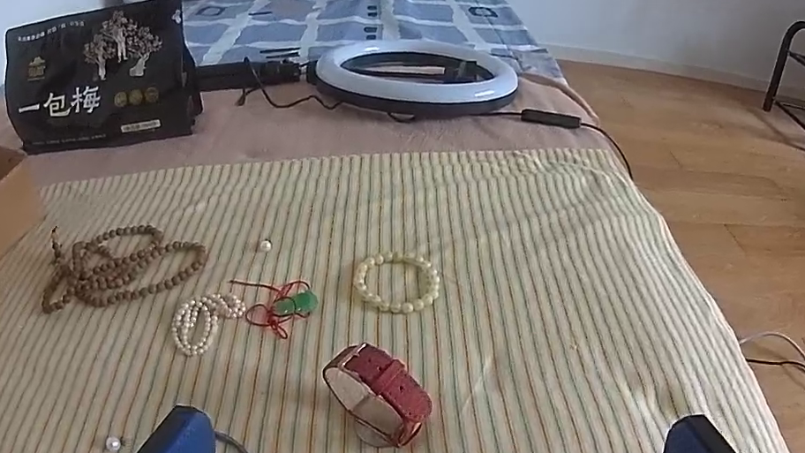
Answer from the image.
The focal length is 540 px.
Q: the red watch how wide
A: 6 centimetres.
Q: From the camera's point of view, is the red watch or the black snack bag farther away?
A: The black snack bag.
